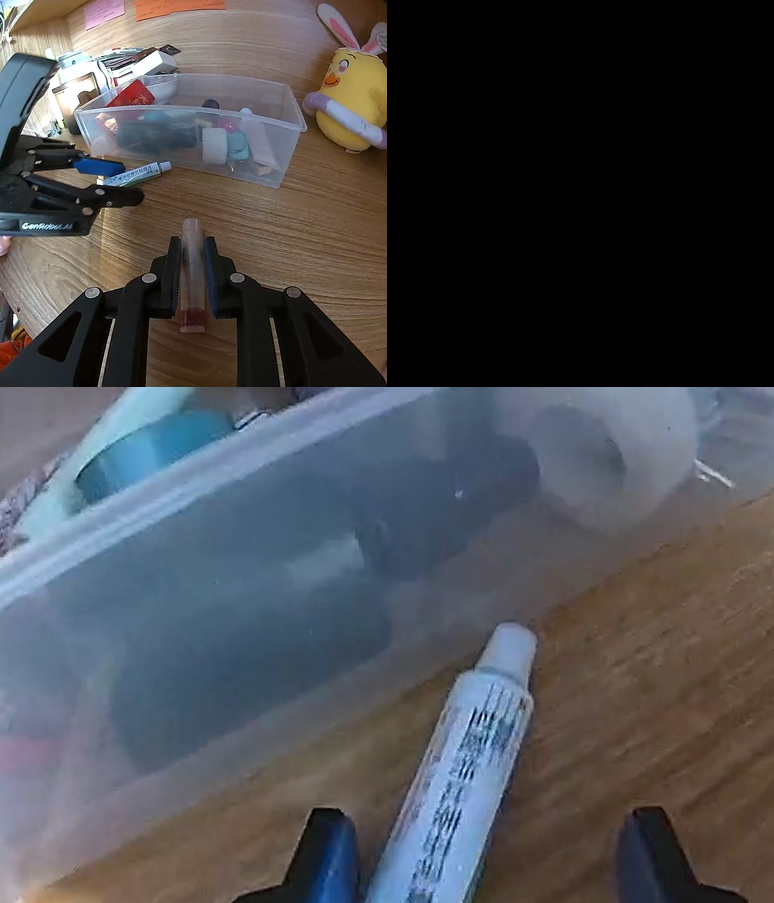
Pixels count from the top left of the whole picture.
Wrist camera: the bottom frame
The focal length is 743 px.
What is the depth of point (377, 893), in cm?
11.6
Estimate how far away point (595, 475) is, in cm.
12.9
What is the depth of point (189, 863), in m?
0.129
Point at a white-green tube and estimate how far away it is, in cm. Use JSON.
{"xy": [441, 828], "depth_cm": 12.1}
